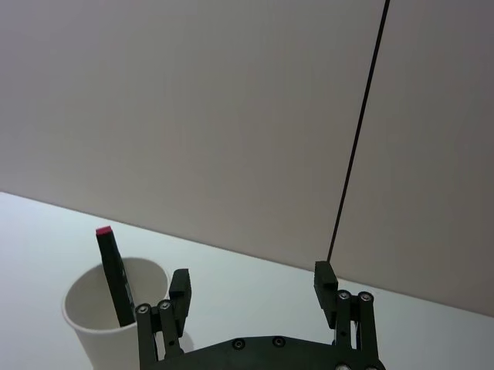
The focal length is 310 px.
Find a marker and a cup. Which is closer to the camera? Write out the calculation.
Marker: pixel (113, 267), depth ≈ 28.7 cm
Cup: pixel (110, 344), depth ≈ 23.7 cm
Depths: 23.7 < 28.7
Closer to the camera: cup
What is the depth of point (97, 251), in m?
0.477
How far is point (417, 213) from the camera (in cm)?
37.6
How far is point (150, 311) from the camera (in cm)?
14.2
